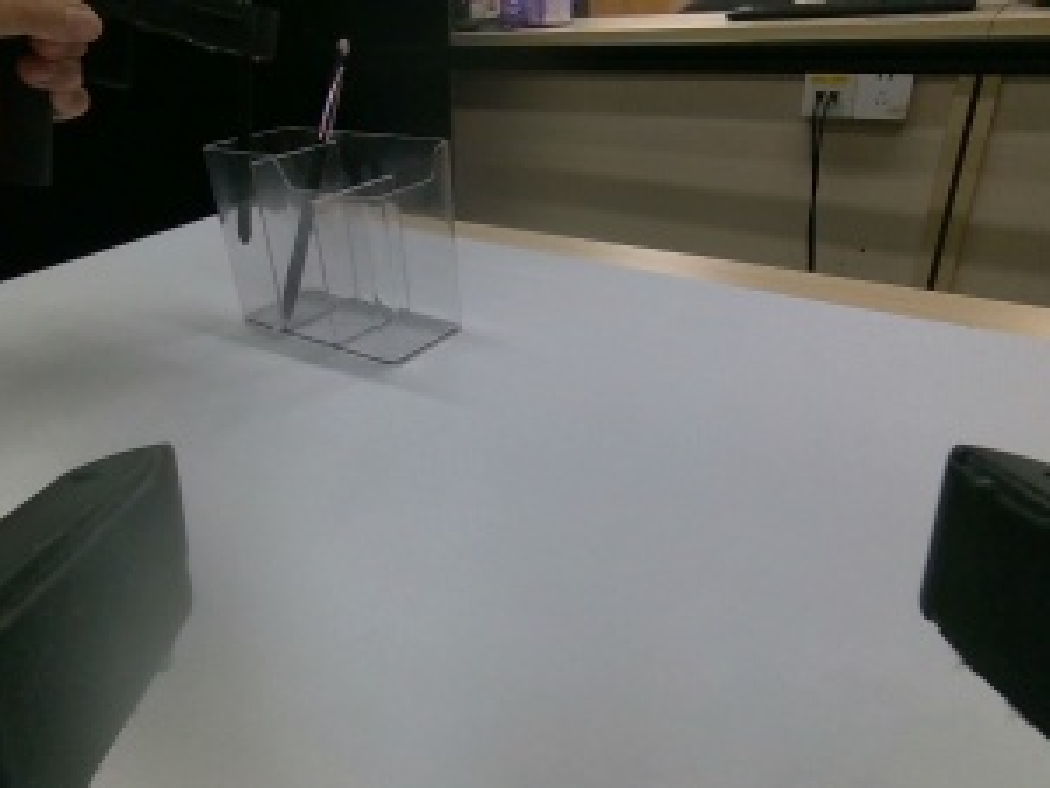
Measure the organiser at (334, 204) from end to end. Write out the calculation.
Real size ≈ 11.6 cm
Edge pixels: (326, 141), (341, 347)
Apparent size = √((341 − 326)² + (347 − 141)²) = 207 px
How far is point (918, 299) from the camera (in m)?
0.470
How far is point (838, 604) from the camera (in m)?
0.226
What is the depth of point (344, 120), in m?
1.159
